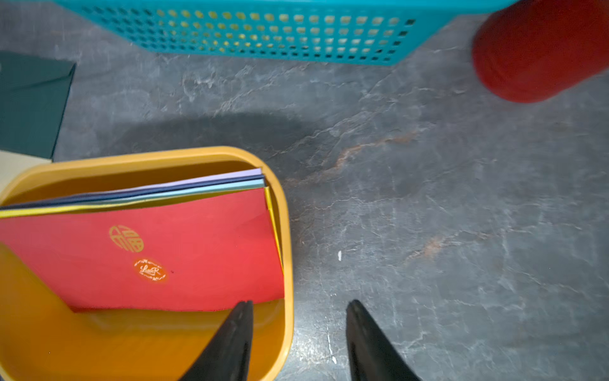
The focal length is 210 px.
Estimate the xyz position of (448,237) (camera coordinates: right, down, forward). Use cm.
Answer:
(13.9, 4.1, 19.8)

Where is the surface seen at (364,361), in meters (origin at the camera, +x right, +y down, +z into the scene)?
(0.023, 0.055, 0.073)

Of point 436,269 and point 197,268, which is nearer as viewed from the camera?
point 197,268

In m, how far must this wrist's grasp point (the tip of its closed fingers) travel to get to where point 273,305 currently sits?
0.120

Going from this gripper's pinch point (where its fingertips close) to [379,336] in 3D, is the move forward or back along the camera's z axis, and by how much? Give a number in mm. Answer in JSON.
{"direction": "back", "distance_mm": 24}

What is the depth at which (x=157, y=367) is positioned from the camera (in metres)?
0.176

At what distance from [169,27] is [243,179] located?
145 mm

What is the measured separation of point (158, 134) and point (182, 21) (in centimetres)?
11.5

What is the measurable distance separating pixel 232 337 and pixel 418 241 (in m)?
0.187

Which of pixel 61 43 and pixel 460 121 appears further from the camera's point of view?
pixel 61 43

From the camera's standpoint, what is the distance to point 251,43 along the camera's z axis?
0.191m

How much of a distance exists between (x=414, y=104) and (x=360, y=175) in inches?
3.30

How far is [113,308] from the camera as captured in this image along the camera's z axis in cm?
21.2

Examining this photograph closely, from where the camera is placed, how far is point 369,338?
0.070 m

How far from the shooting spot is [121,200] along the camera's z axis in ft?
0.490

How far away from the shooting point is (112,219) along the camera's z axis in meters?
0.151

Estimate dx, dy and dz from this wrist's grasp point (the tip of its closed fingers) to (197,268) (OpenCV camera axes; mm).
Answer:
(-84, 9, 79)

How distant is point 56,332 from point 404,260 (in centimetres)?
32.6

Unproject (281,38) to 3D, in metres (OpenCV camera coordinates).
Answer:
(-0.014, -0.117, 0.177)

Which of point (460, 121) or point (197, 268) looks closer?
point (197, 268)

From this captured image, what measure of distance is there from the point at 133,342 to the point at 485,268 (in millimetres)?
332

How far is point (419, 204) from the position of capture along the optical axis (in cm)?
20.3

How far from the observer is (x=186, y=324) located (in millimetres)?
210

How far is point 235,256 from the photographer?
0.552 ft

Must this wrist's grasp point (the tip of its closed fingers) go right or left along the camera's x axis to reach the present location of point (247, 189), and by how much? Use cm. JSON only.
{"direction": "left", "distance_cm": 3.5}
